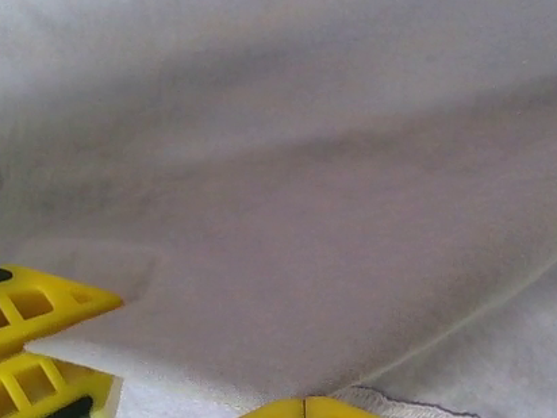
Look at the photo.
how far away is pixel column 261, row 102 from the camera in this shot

26.3cm

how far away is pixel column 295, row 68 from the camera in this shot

25.9cm

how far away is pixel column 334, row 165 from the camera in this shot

24.7cm

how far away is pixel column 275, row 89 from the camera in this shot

26.2cm

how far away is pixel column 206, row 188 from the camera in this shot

26.7cm

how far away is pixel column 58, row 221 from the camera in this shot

29.7cm

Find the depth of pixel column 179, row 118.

27.8cm

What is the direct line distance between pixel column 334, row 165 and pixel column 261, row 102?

5.0cm

